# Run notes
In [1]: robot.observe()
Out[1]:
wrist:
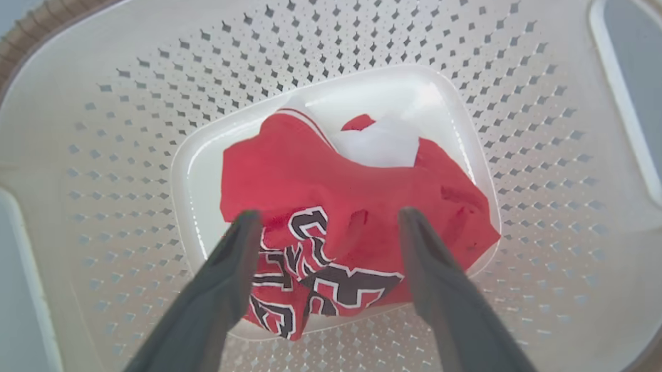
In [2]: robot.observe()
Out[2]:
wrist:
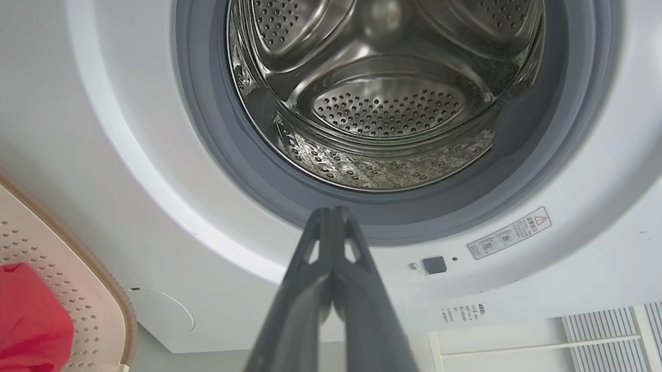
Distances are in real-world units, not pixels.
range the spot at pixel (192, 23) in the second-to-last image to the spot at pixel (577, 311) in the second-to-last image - 26.0 cm
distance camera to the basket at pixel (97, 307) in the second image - 40.2 cm
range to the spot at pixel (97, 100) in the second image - 32.6 cm
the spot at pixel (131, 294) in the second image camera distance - 49.3 cm
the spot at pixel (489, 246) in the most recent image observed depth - 36.7 cm
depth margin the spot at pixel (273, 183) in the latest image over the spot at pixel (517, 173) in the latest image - 6.5 cm
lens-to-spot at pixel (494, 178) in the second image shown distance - 33.6 cm
